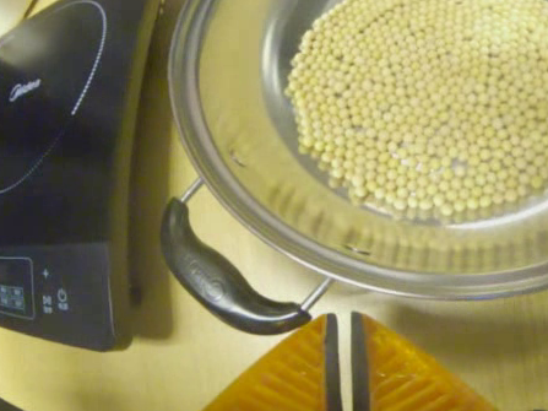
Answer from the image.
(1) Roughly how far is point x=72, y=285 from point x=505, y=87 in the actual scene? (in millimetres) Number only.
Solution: 288
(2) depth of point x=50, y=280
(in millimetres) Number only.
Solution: 223
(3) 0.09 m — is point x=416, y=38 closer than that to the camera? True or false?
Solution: False
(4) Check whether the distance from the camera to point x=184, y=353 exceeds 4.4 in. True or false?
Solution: True
